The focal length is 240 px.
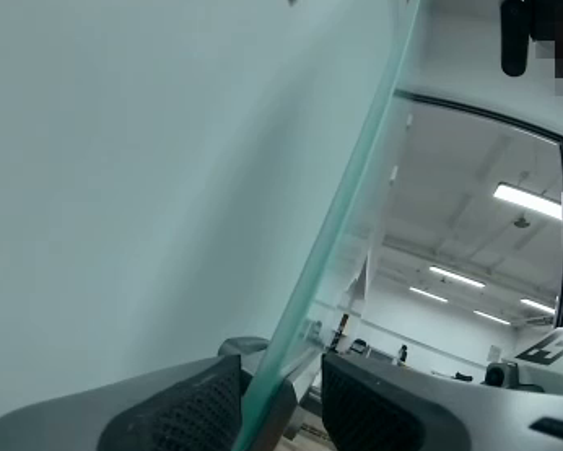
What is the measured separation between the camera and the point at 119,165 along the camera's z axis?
0.16 metres

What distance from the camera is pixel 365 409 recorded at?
0.07 m

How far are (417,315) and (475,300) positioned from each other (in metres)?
1.77

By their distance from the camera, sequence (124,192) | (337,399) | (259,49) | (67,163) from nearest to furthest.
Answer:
1. (337,399)
2. (67,163)
3. (124,192)
4. (259,49)

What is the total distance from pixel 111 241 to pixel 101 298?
0.167ft

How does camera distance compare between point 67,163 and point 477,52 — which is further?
point 477,52

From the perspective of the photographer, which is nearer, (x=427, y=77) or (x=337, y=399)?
(x=337, y=399)

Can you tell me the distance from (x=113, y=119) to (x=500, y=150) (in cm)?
358.0

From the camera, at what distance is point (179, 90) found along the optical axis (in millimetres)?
183

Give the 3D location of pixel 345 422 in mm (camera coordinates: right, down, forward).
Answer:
(24, 73, 74)

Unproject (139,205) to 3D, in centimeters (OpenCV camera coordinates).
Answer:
(-11.7, -1.7, 18.7)

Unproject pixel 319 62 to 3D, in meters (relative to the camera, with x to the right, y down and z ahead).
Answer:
(0.059, -0.256, 0.347)

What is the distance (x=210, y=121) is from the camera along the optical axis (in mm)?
223

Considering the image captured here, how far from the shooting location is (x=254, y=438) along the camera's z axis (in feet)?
0.31

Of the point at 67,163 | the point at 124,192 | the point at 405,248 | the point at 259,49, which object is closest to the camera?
the point at 67,163

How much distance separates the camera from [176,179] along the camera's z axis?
0.21 m

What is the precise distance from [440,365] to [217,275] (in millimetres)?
7871

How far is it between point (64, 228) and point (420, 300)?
771.0 cm

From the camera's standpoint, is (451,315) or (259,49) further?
(451,315)

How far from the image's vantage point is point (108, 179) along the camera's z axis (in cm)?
15.8

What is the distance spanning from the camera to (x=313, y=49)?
32.3 cm

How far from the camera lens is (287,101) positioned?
1.034 ft
